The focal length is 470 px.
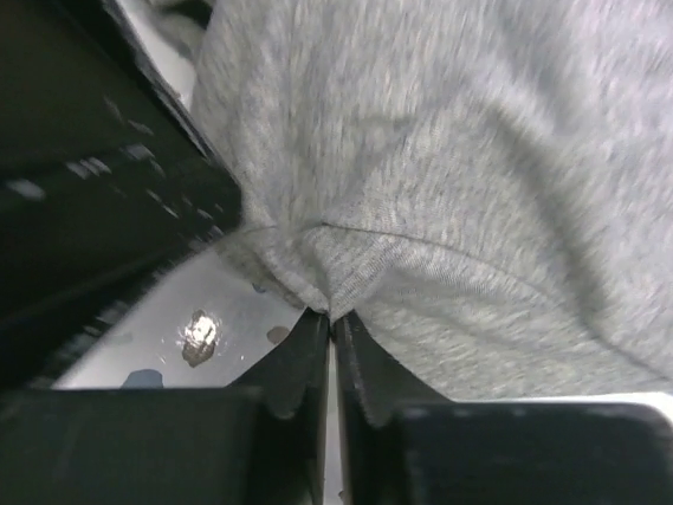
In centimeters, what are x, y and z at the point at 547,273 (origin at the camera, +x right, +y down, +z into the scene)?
(5.9, 0.6, 13.0)

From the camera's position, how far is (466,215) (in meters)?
0.123

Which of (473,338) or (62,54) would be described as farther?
(473,338)

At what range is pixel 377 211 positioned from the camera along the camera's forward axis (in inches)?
4.67

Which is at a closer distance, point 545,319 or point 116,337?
point 545,319

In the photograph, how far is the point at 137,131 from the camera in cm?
7.6

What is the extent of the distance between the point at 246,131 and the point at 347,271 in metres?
0.046

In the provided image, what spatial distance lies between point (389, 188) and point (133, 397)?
0.093 m

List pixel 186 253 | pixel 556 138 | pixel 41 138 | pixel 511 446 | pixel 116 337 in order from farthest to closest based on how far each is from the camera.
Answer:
pixel 116 337 > pixel 556 138 > pixel 186 253 > pixel 41 138 > pixel 511 446

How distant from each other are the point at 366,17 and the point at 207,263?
0.310 feet

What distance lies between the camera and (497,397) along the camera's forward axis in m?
0.157

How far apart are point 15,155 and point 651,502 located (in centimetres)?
7.2

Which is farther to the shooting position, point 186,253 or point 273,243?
point 273,243

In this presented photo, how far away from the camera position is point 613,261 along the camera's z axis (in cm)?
12.3

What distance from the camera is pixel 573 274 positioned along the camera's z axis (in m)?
0.130

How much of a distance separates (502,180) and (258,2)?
0.081 m

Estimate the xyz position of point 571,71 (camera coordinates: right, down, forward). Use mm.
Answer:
(59, -45, 116)

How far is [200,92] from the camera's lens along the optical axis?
0.428 feet

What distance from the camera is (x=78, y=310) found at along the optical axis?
6.6 centimetres

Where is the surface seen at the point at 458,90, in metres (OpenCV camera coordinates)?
(0.031, -0.042, 0.120)

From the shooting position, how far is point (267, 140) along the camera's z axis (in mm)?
126

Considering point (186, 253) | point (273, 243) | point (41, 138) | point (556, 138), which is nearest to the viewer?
point (41, 138)

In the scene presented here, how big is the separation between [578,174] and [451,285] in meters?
0.043
